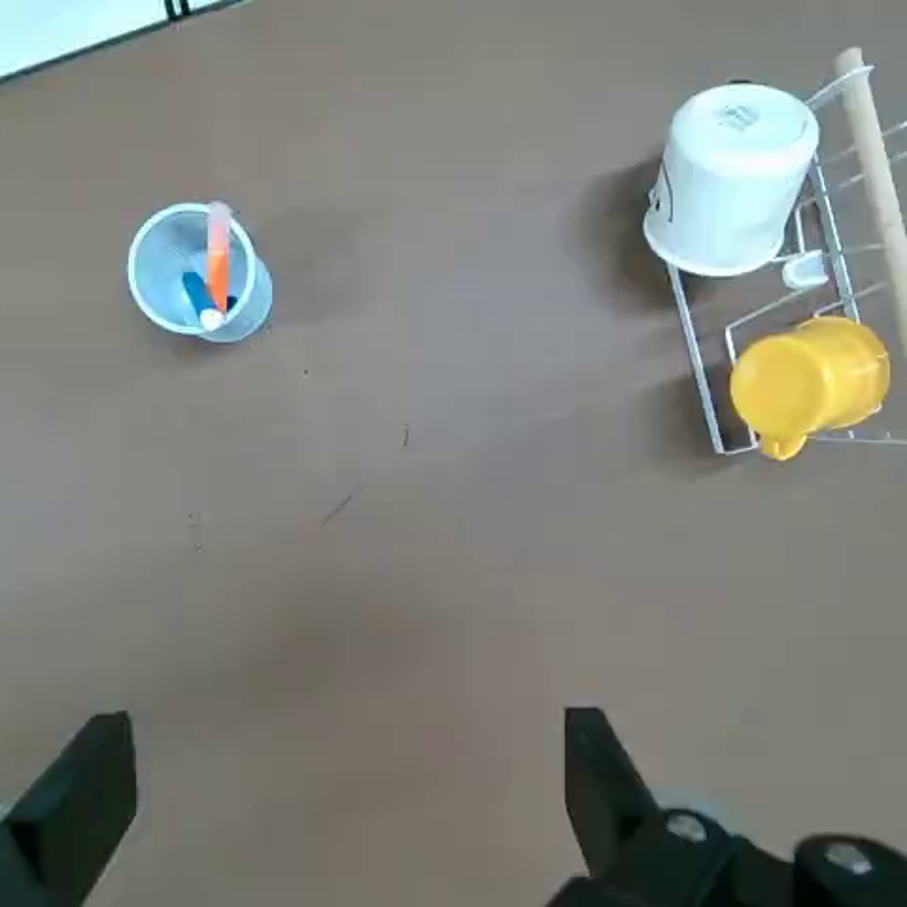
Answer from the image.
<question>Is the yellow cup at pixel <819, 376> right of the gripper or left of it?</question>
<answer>right</answer>
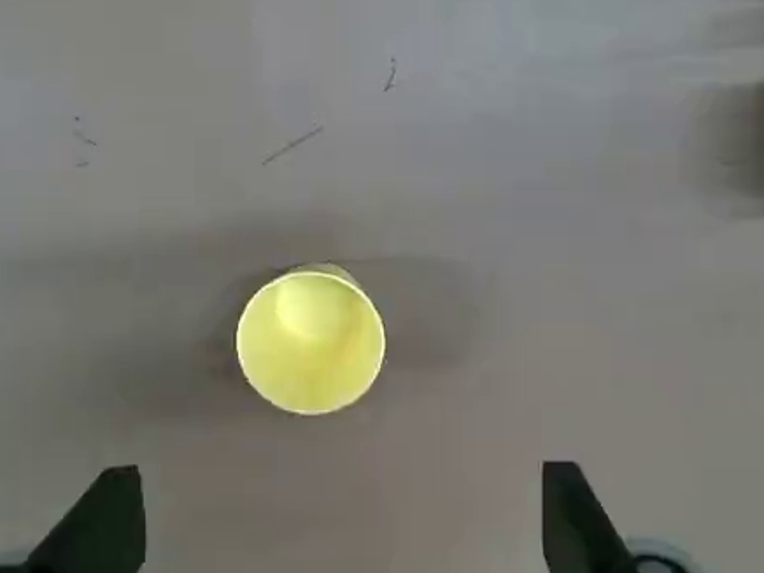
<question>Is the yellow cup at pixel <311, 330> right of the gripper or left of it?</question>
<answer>left</answer>
